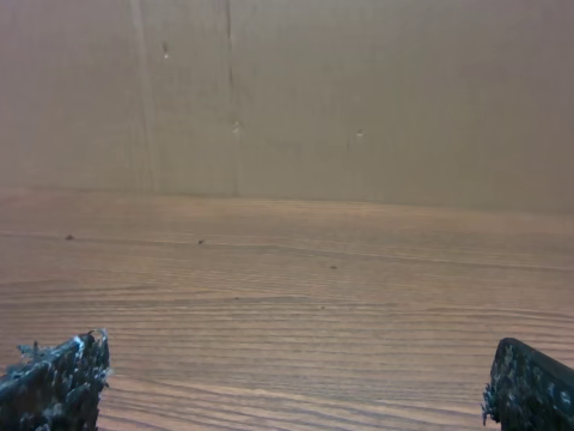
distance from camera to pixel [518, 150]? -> Pixel [518, 150] sits about 56.2 cm away.
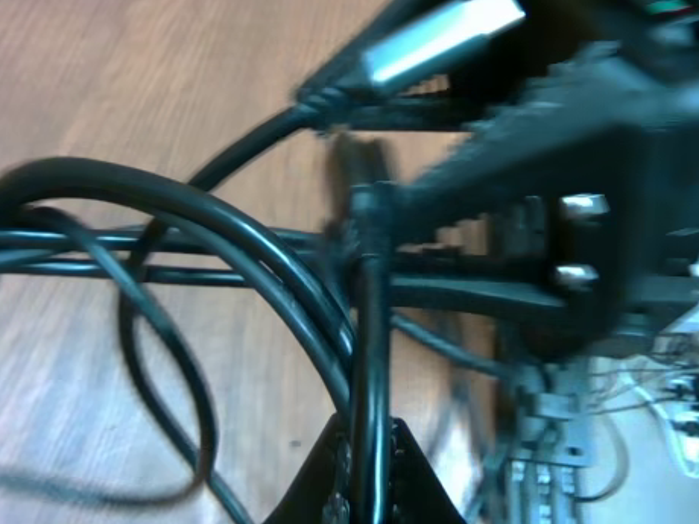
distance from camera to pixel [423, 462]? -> Pixel [423, 462] sits about 7.3 cm away.
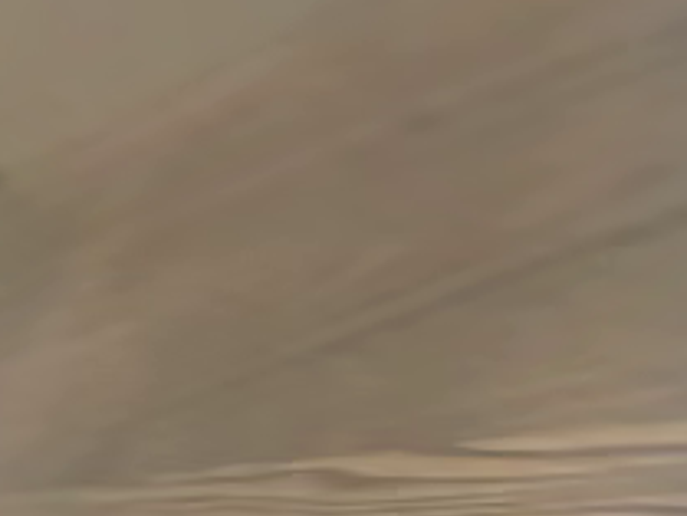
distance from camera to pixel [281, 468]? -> Pixel [281, 468] sits about 50.3 cm away.
